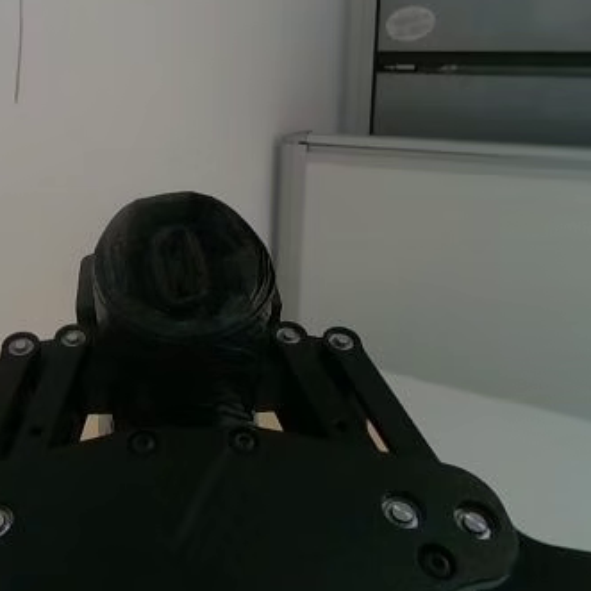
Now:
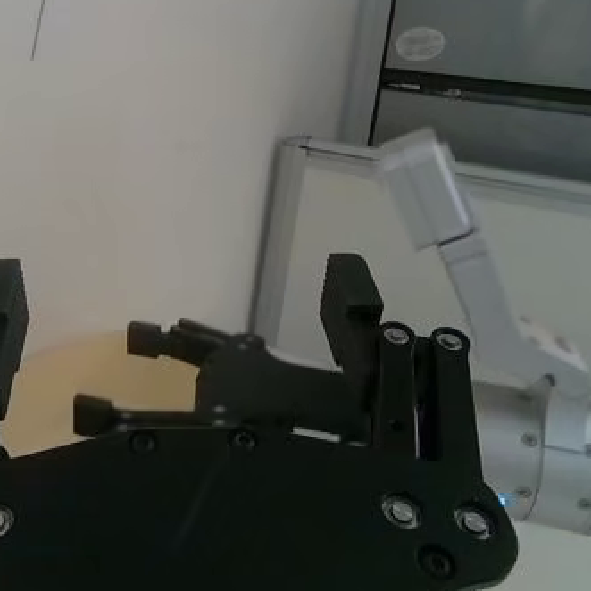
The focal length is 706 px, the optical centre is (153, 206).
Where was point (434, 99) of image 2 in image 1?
[431, 76]
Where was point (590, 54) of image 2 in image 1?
[584, 15]
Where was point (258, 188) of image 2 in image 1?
[262, 187]
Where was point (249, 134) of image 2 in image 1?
[246, 136]
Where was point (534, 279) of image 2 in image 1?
[548, 251]
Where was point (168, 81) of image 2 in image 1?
[157, 98]
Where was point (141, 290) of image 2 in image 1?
hidden
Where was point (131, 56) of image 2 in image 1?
[116, 79]
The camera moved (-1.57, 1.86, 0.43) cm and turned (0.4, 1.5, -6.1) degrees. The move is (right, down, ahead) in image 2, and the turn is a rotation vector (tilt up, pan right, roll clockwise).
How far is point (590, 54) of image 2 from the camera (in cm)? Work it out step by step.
Same point in image 1: (584, 15)
Lens distortion: too large to triangulate
Depth: about 94.0 cm
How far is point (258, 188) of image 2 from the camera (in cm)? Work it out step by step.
Same point in image 1: (262, 187)
Lens distortion: small
Without the rotation = (262, 187) rotated by (-0.4, -1.5, 6.1) degrees = (244, 203)
Disparity in y = 203 - 188 = 15 px
Pixels from centre = 203 - 206 = -3 px
Depth = (focal length * move down - pixels from centre * move ahead) / disparity = (706 * 1.86 - (-3) * 0.43) / 15 = (1313.16 - (-1.29)) / 15 = 1314.45 / 15 = 87.6 cm
